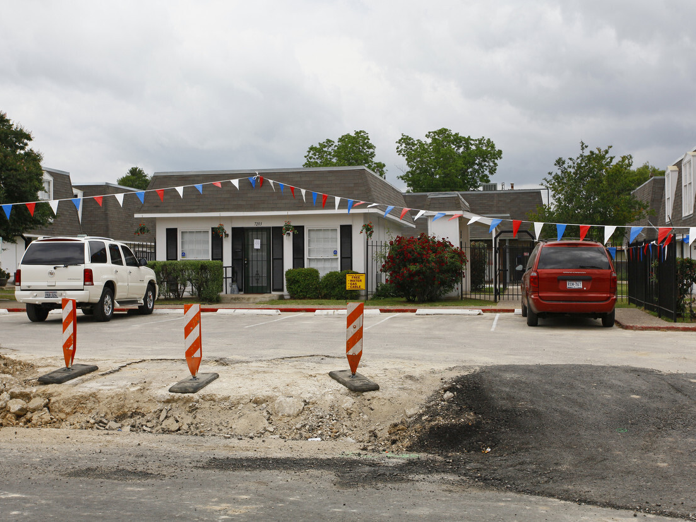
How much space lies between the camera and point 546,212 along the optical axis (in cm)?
2943

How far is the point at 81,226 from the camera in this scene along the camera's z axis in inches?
1536

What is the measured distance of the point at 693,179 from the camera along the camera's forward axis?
995 inches

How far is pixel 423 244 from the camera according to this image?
21.4 m

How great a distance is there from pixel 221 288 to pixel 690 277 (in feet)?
49.3

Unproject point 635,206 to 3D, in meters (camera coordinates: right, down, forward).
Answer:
(13.23, -2.52, 28.92)

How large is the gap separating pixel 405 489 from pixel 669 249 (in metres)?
12.3

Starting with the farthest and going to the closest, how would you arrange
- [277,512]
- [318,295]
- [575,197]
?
[575,197], [318,295], [277,512]

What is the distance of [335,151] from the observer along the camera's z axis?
187ft

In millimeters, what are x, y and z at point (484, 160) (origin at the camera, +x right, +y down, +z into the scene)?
(13305, -9791, 61658)

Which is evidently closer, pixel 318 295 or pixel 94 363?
pixel 94 363

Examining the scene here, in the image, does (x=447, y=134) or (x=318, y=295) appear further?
(x=447, y=134)

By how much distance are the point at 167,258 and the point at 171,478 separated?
2097 centimetres

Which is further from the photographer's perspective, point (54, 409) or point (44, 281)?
point (44, 281)

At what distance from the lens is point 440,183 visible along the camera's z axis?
59185 mm

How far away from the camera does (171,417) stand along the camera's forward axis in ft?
22.0

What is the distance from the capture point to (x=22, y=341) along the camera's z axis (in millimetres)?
11696

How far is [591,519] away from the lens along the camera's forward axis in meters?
3.92

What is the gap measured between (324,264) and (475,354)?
47.5ft

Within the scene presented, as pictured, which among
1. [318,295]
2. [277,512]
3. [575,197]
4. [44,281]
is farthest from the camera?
[575,197]

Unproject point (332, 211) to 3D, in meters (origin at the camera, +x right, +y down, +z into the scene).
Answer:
(-0.55, -1.82, 23.14)

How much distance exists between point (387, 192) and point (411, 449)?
21.7m

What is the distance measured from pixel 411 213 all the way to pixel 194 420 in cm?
2439
